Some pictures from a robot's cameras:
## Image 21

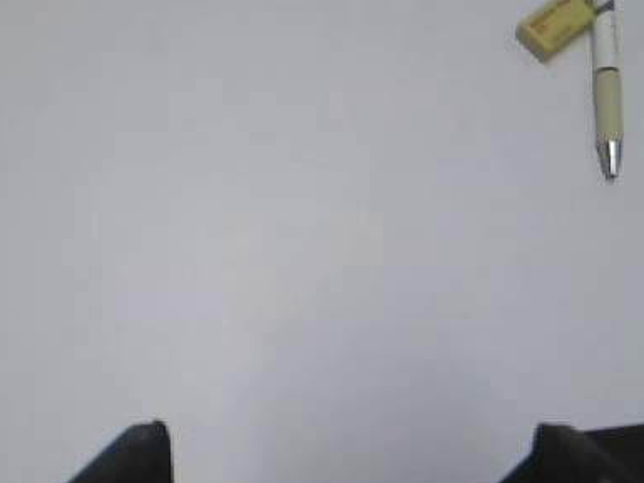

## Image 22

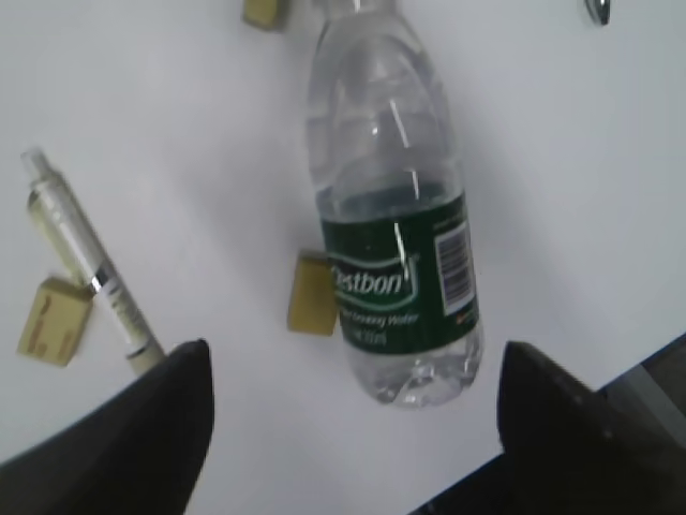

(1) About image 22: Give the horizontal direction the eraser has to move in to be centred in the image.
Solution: right
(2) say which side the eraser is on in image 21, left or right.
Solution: right
